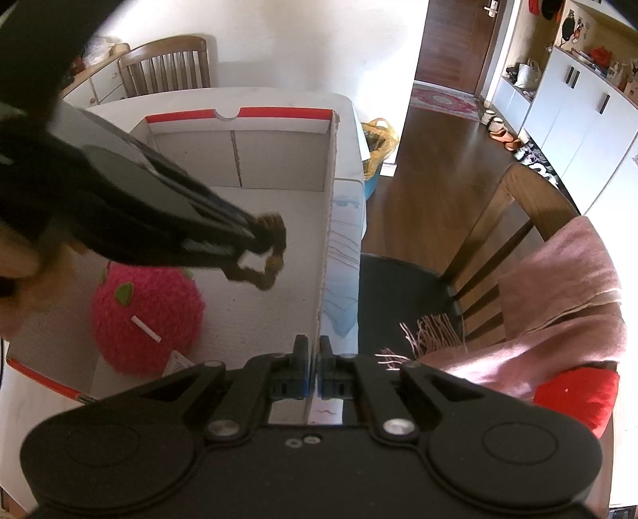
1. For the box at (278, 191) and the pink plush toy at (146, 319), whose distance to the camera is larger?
the box
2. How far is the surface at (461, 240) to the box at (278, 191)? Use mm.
1209 mm
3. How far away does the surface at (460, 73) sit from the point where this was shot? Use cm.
213.9 cm
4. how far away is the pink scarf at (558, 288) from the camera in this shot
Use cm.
32.3 cm
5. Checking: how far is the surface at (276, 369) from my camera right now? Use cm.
9.5 cm
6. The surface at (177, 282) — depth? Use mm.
212 mm
